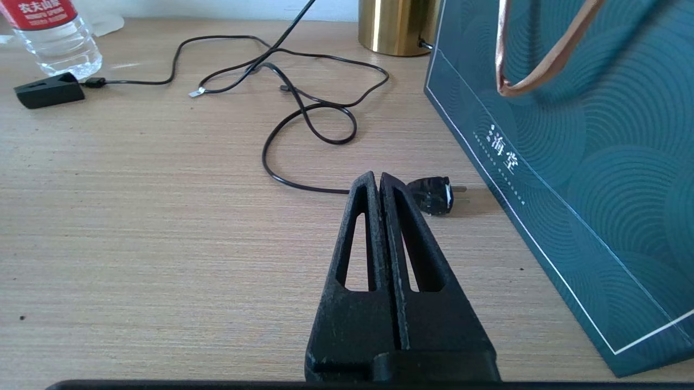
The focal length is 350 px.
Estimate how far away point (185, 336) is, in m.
0.212
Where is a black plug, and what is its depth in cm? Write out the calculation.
Position in the image: (430, 188)
Edge pixels: (435, 176), (439, 215)
Span in pixels = √((439 − 435)² + (215 − 176)²) = 39 px
Actual span ≈ 3.0 cm
Distance = focal length × actual span / span in pixels = 350 × 3.0 / 39 = 26.9 cm
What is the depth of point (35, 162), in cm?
31.9
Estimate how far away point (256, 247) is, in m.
0.256
